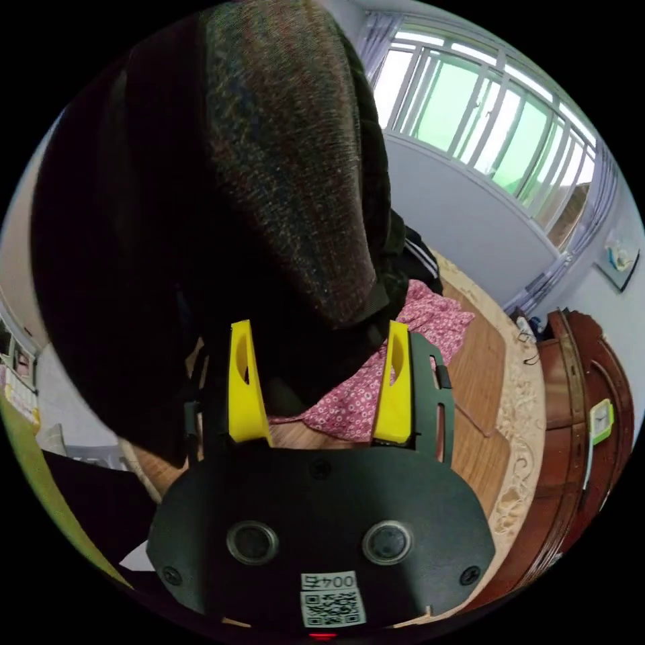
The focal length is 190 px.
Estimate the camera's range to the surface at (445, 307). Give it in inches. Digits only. 20.6
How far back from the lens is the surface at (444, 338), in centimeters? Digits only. 44.4
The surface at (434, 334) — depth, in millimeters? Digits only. 455
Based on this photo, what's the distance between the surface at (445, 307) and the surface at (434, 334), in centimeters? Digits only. 13.9
